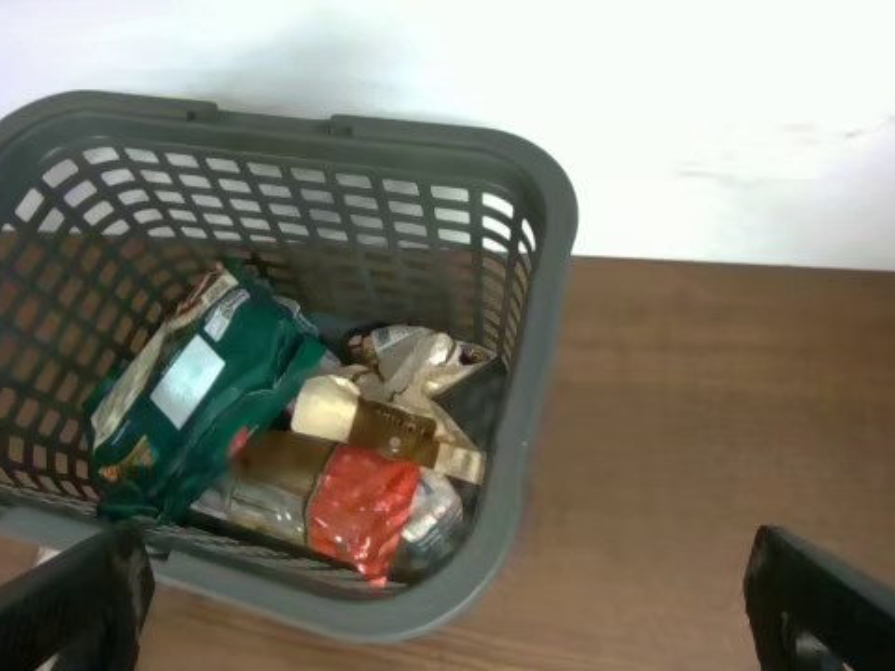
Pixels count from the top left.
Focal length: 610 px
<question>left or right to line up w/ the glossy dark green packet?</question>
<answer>left</answer>
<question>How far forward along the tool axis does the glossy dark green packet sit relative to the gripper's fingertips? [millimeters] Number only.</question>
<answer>324</answer>
